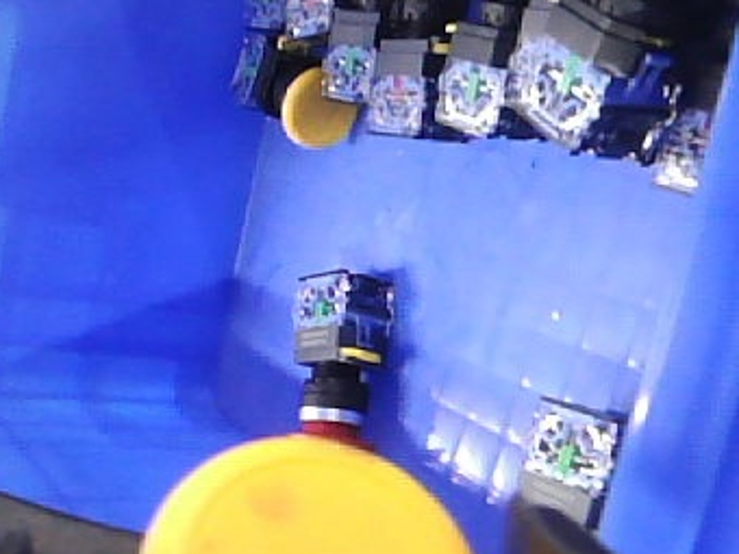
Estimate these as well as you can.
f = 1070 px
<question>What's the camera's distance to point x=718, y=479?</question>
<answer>approximately 15.9 cm</answer>
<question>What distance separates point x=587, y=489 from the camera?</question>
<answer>approximately 33.5 cm</answer>
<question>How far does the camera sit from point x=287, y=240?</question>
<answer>approximately 54.0 cm</answer>
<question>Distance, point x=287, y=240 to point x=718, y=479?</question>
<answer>approximately 39.4 cm</answer>
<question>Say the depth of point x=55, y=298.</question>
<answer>approximately 52.7 cm</answer>
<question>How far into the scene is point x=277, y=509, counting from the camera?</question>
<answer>approximately 11.2 cm</answer>
